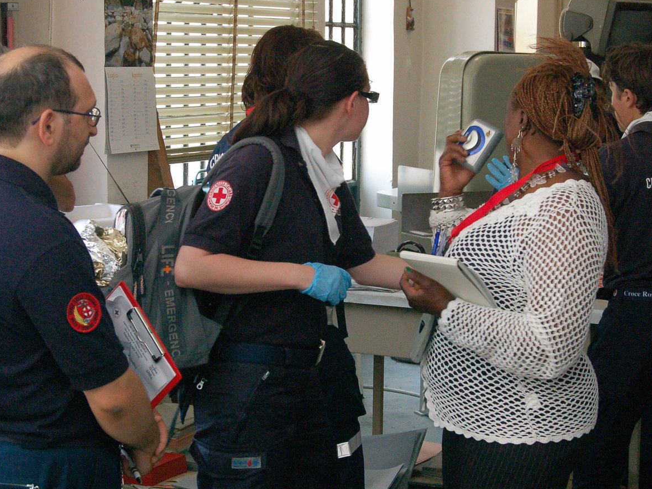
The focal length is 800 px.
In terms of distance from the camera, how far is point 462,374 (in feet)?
5.77

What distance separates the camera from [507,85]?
11.0ft

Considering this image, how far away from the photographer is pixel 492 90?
10.9ft

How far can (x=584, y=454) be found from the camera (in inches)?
113

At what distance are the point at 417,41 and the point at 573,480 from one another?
14.7ft

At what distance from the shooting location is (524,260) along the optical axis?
1.63 meters

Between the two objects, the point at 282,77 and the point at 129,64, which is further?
the point at 129,64

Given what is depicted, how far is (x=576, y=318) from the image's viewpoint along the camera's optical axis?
162 cm

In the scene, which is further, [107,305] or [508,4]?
[508,4]

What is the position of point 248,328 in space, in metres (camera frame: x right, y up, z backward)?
(-0.17, -0.19, -1.79)

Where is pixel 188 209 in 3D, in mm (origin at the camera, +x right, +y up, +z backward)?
(-322, 82, -1862)

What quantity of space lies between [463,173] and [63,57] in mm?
1155

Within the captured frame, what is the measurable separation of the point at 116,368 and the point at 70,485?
24 centimetres

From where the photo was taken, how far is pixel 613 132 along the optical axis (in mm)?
1882

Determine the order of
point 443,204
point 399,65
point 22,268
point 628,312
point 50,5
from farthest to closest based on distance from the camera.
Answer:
point 399,65, point 50,5, point 628,312, point 443,204, point 22,268

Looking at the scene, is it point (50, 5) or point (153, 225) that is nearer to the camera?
point (153, 225)

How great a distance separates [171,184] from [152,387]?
2539 mm

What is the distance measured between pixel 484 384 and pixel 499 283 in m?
0.22

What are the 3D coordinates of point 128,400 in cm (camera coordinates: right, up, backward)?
(-35, -28, -142)

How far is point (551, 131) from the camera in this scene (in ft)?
5.72

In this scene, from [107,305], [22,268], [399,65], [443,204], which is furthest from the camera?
[399,65]

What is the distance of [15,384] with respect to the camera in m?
1.37

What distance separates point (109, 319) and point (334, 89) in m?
0.80
